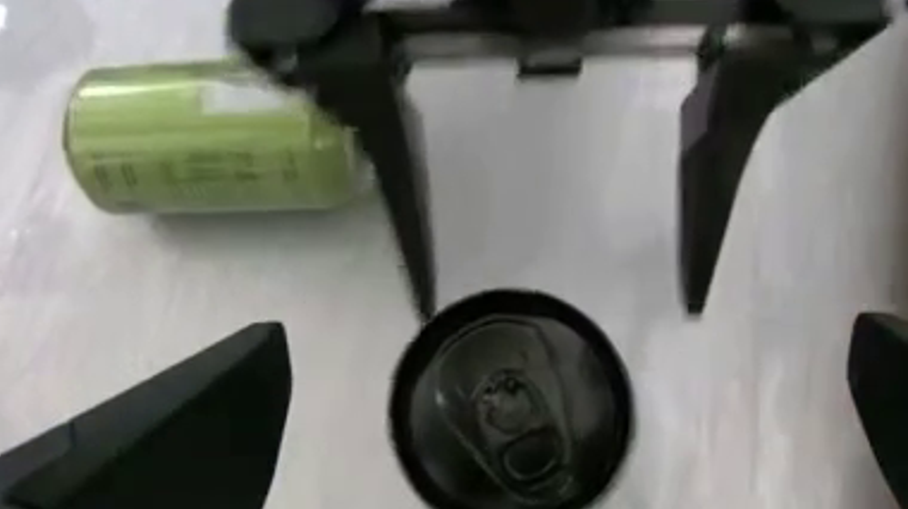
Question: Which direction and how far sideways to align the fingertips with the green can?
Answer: Looks like 13.1 cm left.

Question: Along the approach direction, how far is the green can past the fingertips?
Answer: Still 20.8 cm.

